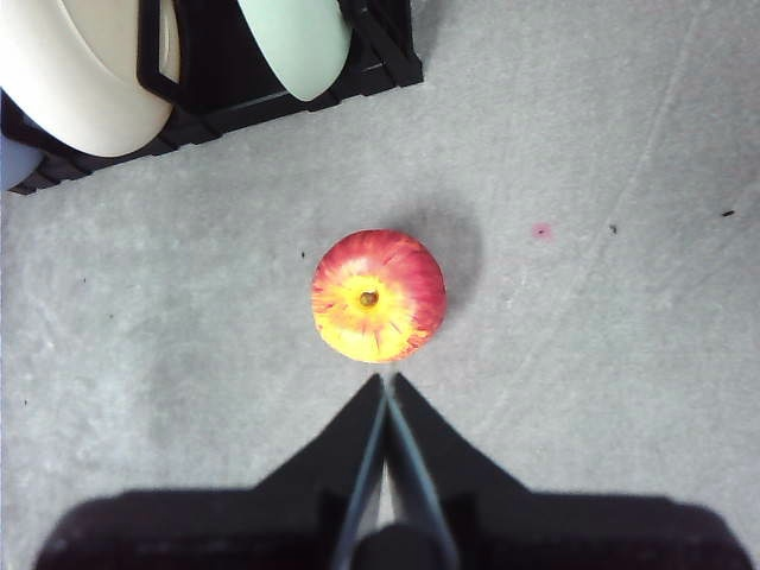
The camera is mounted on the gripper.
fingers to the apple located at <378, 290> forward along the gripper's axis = 142 mm.
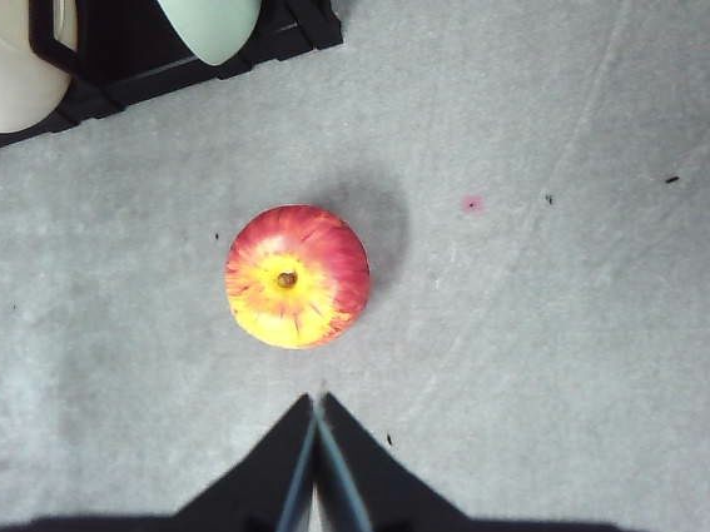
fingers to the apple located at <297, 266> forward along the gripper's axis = 144 mm.
